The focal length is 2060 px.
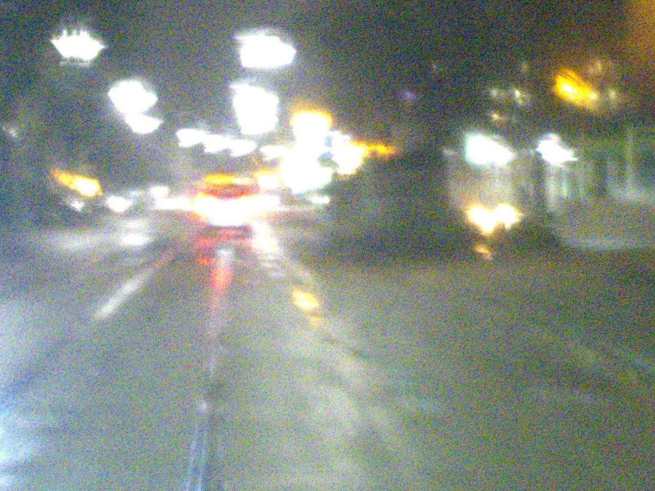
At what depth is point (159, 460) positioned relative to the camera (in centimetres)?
1160

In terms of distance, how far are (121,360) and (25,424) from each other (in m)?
4.78

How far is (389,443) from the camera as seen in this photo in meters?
12.1

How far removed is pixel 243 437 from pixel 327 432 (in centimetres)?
57

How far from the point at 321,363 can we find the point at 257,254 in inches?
2234

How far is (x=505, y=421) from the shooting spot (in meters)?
13.6

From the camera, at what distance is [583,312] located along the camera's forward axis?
25.3 meters

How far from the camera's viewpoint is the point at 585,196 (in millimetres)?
49847

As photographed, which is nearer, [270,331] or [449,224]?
[270,331]

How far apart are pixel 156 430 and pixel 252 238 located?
61.7 m

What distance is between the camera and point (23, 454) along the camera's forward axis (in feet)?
39.6

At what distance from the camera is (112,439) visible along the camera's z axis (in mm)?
12631

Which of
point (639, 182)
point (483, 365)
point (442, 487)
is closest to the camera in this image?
point (442, 487)

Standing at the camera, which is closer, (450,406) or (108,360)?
(450,406)

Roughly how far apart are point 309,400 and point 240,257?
59752 millimetres

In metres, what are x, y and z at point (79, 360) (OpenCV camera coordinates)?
(-2.18, 1.01, 18.15)

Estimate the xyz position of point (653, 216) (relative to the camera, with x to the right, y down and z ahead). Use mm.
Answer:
(7451, -668, 47400)

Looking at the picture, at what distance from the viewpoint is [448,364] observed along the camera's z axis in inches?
737

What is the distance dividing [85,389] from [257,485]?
174 inches

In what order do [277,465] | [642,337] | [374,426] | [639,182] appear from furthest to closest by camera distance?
[639,182]
[642,337]
[374,426]
[277,465]

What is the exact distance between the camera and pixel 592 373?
18.7 metres

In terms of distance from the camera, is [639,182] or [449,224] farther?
[449,224]

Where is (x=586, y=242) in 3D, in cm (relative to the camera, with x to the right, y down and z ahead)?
(601, -8, 4821)
